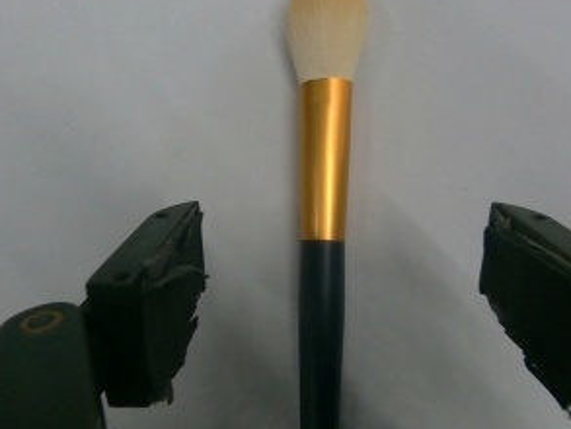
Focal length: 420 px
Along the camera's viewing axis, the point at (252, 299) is one hundred twenty-five millimetres out.
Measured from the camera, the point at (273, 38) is one hundred twenty-nine millimetres away.
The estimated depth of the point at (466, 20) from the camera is one hundred twenty-nine millimetres.
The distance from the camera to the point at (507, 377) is one hundred twenty-three millimetres.
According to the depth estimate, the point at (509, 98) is one hundred twenty-eight millimetres from the camera.
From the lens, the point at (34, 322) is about sixty-five millimetres away.
